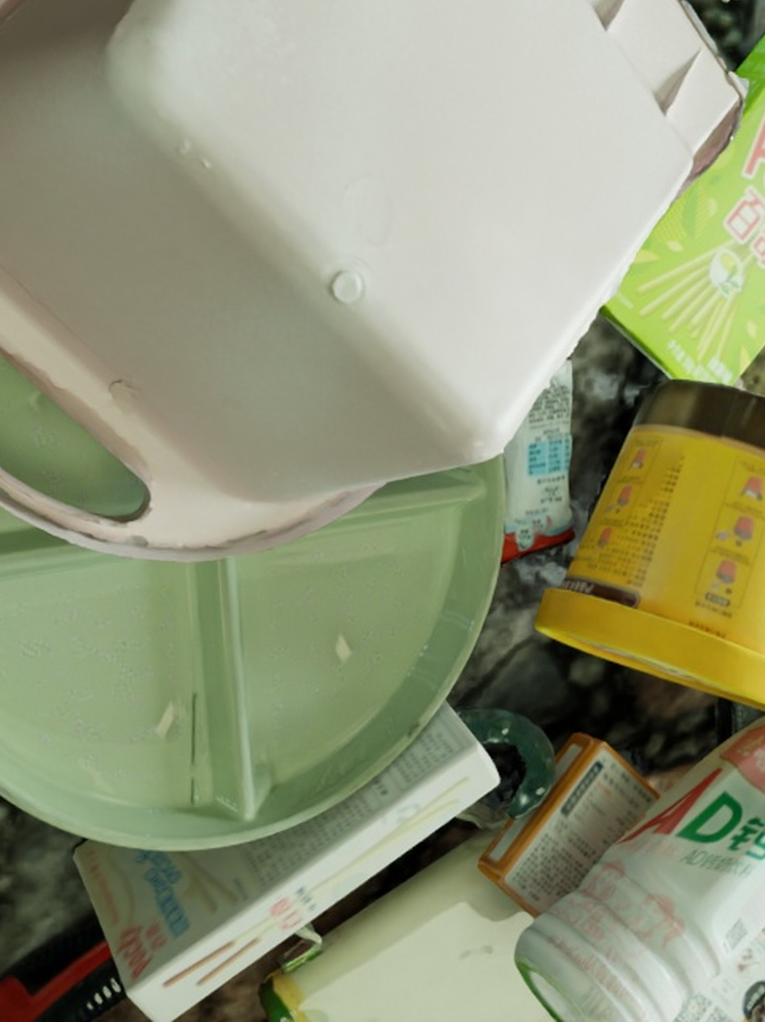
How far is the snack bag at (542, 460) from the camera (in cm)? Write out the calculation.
Edge pixels: (562, 364), (562, 543)
True size ≈ 7.4 cm
Apparent size = 543 - 364 = 179 px
Focal length ≈ 1460 px
Depth = focal length · true size / apparent size = 1460 · 7.4 / 179 = 60.4 cm
